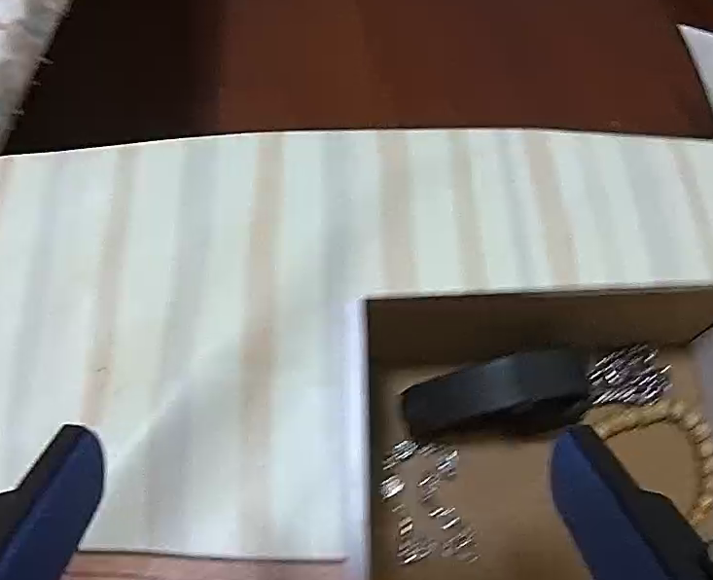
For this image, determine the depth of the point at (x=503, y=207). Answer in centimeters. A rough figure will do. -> It's 30 cm away.
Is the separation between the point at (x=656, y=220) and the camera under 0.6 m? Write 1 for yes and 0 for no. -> 1
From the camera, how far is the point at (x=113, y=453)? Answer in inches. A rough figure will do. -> 9 in.
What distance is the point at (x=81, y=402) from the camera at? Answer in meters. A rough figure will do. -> Depth: 0.25 m.
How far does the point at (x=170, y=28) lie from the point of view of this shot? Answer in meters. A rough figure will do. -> The point at (x=170, y=28) sits about 0.98 m away.
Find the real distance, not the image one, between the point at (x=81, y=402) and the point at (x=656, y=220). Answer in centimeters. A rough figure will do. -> I get 31 cm.
